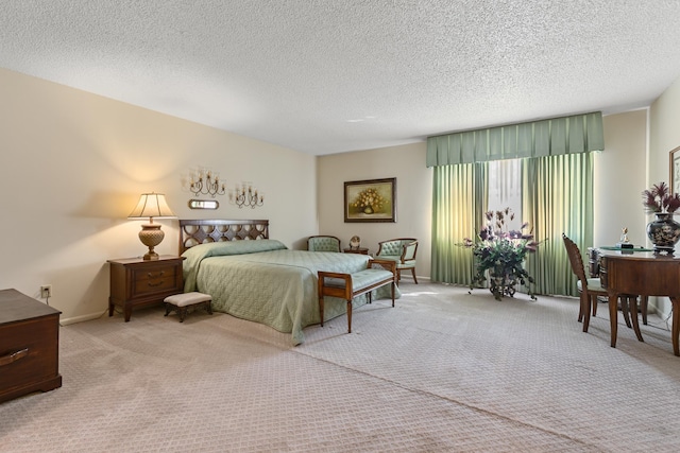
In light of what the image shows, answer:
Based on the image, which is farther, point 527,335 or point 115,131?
point 115,131

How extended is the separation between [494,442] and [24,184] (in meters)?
4.48

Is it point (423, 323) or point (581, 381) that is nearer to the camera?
point (581, 381)

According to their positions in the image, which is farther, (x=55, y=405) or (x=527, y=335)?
(x=527, y=335)

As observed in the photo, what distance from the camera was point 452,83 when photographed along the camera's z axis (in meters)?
3.27

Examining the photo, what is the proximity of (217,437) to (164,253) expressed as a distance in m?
3.27

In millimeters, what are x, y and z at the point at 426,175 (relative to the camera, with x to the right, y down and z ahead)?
(1593, -938, 5656)

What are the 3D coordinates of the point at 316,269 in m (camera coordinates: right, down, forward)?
(-0.26, 0.47, 3.33)

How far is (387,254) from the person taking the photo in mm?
5727

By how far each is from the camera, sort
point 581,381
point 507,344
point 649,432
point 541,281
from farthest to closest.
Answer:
point 541,281, point 507,344, point 581,381, point 649,432

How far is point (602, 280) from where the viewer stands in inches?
110

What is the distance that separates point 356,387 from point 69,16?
3307mm

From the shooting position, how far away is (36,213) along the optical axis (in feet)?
10.3

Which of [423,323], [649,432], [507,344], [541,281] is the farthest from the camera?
[541,281]

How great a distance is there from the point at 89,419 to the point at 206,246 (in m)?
2.61

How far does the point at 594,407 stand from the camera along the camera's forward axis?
183 cm

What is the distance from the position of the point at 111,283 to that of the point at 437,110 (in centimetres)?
463

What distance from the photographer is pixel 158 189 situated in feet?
13.7

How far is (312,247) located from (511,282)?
365 cm

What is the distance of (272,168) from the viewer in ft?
19.1

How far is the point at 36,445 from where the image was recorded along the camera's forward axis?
1.54 metres

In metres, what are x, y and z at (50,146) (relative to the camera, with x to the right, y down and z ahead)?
(-3.04, -0.84, 3.23)

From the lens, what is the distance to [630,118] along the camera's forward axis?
4145mm
